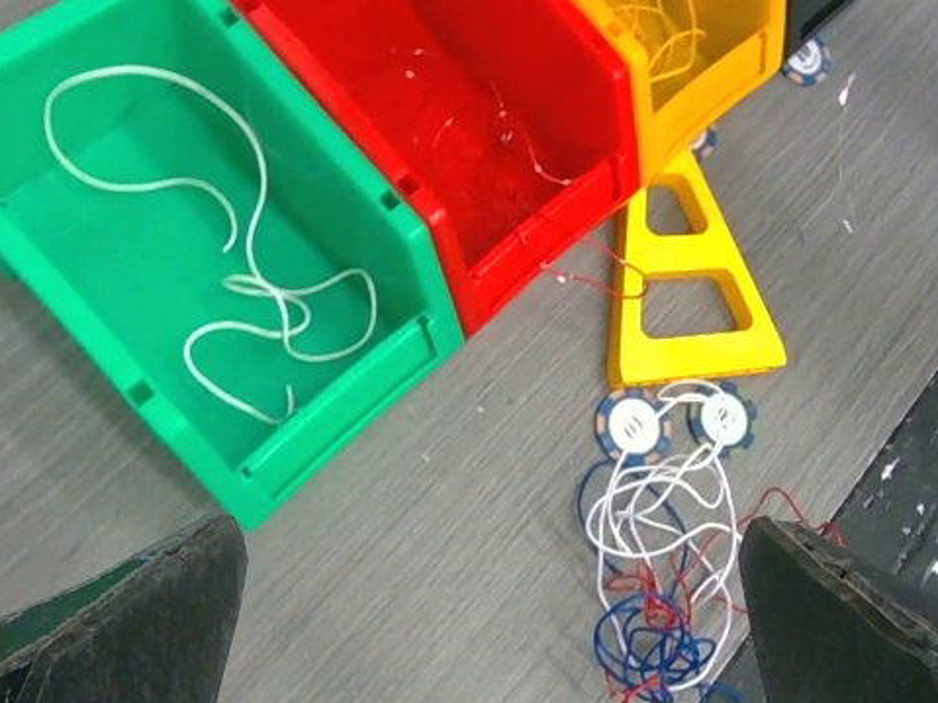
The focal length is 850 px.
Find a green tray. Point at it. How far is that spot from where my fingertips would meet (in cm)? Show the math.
Where the fingertips would meet: at (502, 529), depth ≈ 14.9 cm
Green tray: at (120, 261), depth ≈ 35.2 cm
Ahead = object depth − fingertip depth = 35.2 − 14.9 = 20.3 cm
Right of the fingertips ≈ -16.4 cm
Down from the fingertips ≈ -8.7 cm
Total distance = √(ahead² + right² + down²) = √(20.3² + (-16.4)² + (-8.7)²) = 27.5 cm
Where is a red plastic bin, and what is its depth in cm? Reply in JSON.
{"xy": [443, 49], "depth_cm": 42.0}
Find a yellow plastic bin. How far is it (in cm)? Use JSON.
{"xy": [684, 10], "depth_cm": 45.7}
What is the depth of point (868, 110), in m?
0.511
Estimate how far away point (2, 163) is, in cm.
32.2
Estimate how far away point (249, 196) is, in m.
0.373
